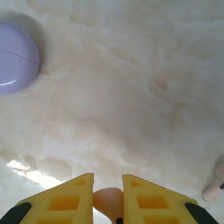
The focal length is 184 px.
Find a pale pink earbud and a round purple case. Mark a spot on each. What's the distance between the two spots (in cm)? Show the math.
Pale pink earbud: at (108, 201), depth ~ 8.6 cm
Round purple case: at (2, 57), depth ~ 11.8 cm
Difference in the image plane ~ 10.4 cm
Depth difference = 11.8 - 8.6 = 3.2 cm
Distance = sqrt(difference in the image plane**2 + depth difference**2) = sqrt(10.4**2 + 3.2**2) = 10.9 cm
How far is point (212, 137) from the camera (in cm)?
13.3
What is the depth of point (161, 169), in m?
0.137
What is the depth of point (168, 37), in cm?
12.9
